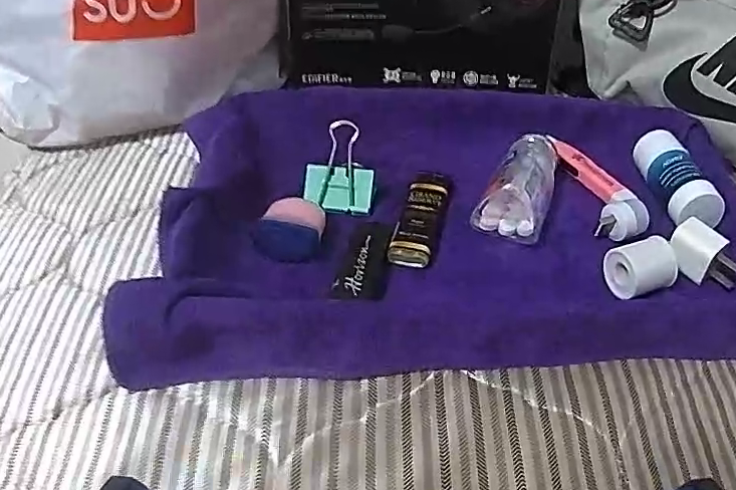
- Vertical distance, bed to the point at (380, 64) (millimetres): 31
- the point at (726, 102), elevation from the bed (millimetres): 63
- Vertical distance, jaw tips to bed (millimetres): 115
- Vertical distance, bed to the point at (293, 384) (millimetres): 0
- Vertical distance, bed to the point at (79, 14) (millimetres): 118
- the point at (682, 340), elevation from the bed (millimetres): 17
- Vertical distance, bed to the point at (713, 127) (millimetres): 40
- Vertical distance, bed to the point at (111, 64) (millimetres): 77
